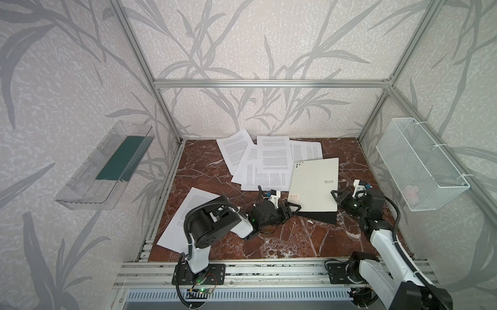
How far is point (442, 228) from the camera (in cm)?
72.0
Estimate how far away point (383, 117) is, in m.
1.070
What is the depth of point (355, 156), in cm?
115.6
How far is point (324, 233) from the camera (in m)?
0.861
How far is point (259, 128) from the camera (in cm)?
122.2
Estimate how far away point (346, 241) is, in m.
0.843
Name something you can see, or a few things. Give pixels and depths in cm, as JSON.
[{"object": "printed sheet", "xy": [233, 144], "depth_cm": 121.5}, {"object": "printed sheet under pile", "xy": [249, 153], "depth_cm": 115.9}, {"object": "printed sheet", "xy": [273, 153], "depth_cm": 116.3}, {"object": "white wire mesh basket", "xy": [422, 179], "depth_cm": 78.9}]
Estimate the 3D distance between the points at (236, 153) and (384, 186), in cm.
86.5
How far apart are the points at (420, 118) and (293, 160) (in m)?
0.610
